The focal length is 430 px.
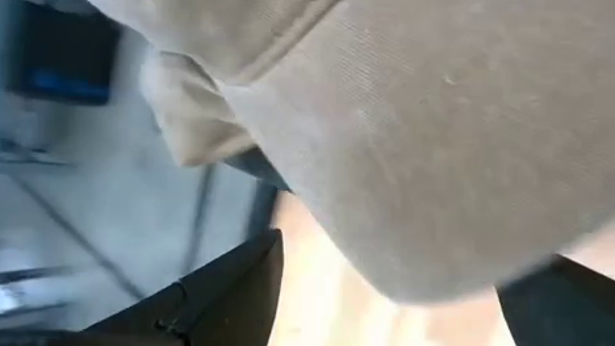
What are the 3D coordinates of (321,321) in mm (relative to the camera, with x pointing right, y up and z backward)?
(14, -140, -399)

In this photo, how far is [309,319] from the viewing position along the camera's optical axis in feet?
1.339

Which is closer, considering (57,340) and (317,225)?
(57,340)

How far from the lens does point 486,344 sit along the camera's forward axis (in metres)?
0.292

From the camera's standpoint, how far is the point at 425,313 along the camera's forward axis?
32.6 centimetres

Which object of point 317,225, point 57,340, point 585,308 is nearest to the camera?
point 57,340

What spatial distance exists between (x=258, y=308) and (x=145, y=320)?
2.6cm

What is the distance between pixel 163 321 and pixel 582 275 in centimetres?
7.2

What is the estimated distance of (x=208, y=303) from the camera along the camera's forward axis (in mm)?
70

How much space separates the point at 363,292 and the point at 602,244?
19.0 centimetres

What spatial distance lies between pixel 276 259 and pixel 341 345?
0.314 meters

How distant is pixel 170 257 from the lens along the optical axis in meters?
2.222

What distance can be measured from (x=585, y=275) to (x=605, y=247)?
21.9cm

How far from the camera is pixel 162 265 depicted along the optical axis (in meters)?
2.264

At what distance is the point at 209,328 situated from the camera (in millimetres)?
66

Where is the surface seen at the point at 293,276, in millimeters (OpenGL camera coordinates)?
(-13, -104, -427)

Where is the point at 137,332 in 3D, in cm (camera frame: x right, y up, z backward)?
(-2.4, -2.3, -6.3)

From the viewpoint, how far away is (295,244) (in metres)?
0.428

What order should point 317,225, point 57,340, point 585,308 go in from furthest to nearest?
1. point 317,225
2. point 585,308
3. point 57,340

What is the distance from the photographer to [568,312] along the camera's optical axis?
0.070 metres

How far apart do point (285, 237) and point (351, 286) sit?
0.093 m

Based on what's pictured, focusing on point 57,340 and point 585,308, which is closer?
point 57,340
